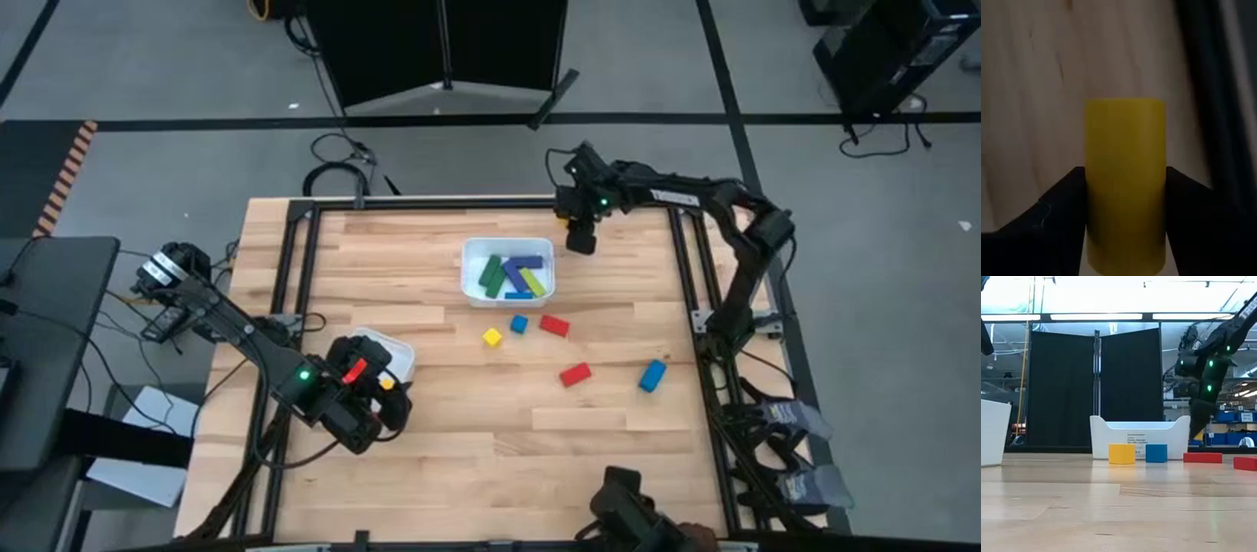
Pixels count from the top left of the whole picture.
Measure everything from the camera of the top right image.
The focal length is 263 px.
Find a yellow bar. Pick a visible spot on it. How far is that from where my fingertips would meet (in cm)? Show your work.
Where the fingertips would meet: at (1123, 176), depth: about 10.9 cm
Yellow bar: at (1125, 171), depth: about 8.0 cm
Ahead = object depth - fingertip depth = 8.0 - 10.9 = -2.9 cm
Right of the fingertips: about -0.2 cm
Down from the fingertips: about -0.6 cm
Total distance = sqrt(ahead^2 + right^2 + down^2) = sqrt((-2.9)^2 + (-0.2)^2 + (-0.6)^2) = 3.0 cm
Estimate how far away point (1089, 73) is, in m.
0.15
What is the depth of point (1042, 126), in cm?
14.6
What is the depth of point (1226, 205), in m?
0.07
